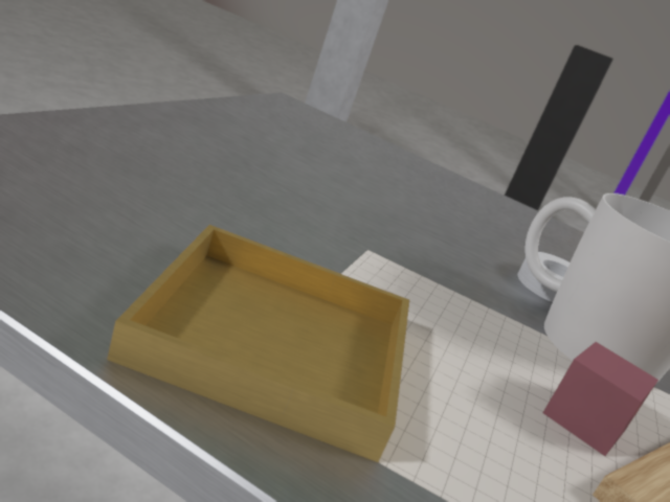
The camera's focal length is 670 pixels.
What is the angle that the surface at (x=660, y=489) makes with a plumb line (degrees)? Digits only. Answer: 90
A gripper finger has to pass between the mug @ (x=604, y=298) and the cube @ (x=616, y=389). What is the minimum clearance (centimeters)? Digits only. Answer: 4.3
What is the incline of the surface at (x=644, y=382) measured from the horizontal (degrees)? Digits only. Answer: 0
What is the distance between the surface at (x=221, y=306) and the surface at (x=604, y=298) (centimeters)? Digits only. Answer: 25.2
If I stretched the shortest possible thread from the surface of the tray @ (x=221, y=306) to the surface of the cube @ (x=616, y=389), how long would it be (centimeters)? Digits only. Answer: 9.3
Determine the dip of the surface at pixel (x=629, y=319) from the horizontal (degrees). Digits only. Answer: 86
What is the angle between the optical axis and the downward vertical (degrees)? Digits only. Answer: 66
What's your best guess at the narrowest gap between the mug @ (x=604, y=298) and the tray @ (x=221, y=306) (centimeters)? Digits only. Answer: 12.8
